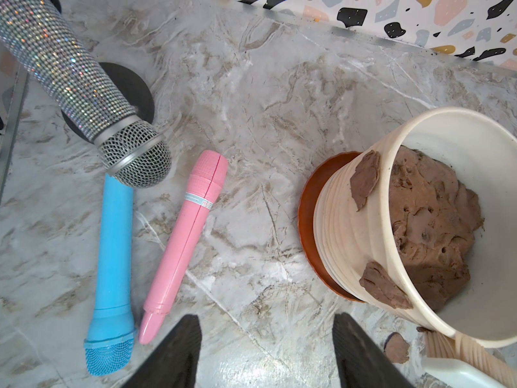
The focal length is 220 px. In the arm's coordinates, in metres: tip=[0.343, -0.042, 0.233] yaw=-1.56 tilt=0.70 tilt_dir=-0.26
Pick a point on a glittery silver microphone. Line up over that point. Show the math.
Glittery silver microphone: pixel (27, 25)
Going straight down, the gripper lands at: (234, 273)
Error right in the image ≈ -0.140 m
Error up in the image ≈ 0.157 m
Image right, in the arm's axes = (cos(yaw), sin(yaw)) = (cos(-1.56), sin(-1.56)) = (0.011, -1.000)
Image up, in the arm's axes = (-sin(yaw), cos(yaw)) = (1.000, 0.011)
Move = error right · image right + error up · image up = -0.140 · (0.011, -1.000) + 0.157 · (1.000, 0.011) = (0.155, 0.142) m
Target = tip + move = (0.343, -0.042) + (0.155, 0.142) = (0.498, 0.100) m
Distance to move = √(0.155² + 0.142²) = 0.210 m
Lined up before the move (within 0.02 m)? 0.210 ≥ 0.02, so no
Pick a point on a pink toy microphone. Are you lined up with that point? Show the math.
Pink toy microphone: pixel (206, 178)
Going straight down, the gripper lands at: (234, 273)
Error right in the image ≈ -0.041 m
Error up in the image ≈ 0.114 m
Image right, in the arm's axes = (cos(yaw), sin(yaw)) = (cos(-1.56), sin(-1.56)) = (0.011, -1.000)
Image up, in the arm's axes = (-sin(yaw), cos(yaw)) = (1.000, 0.011)
Move = error right · image right + error up · image up = -0.041 · (0.011, -1.000) + 0.114 · (1.000, 0.011) = (0.114, 0.042) m
Target = tip + move = (0.343, -0.042) + (0.114, 0.042) = (0.457, 0.000) m
Distance to move = √(0.114² + 0.042²) = 0.121 m
Lined up (within 0.02 m)? 0.121 ≥ 0.02, so no
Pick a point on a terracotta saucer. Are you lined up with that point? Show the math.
Terracotta saucer: pixel (312, 189)
Going straight down, the gripper lands at: (234, 273)
Error right in the image ≈ 0.117 m
Error up in the image ≈ 0.117 m
Image right, in the arm's axes = (cos(yaw), sin(yaw)) = (cos(-1.56), sin(-1.56)) = (0.011, -1.000)
Image up, in the arm's axes = (-sin(yaw), cos(yaw)) = (1.000, 0.011)
Move = error right · image right + error up · image up = 0.117 · (0.011, -1.000) + 0.117 · (1.000, 0.011) = (0.118, -0.116) m
Target = tip + move = (0.343, -0.042) + (0.118, -0.116) = (0.461, -0.158) m
Distance to move = √(0.118² + (-0.116)²) = 0.165 m
Lined up (within 0.02 m)? 0.165 ≥ 0.02, so no
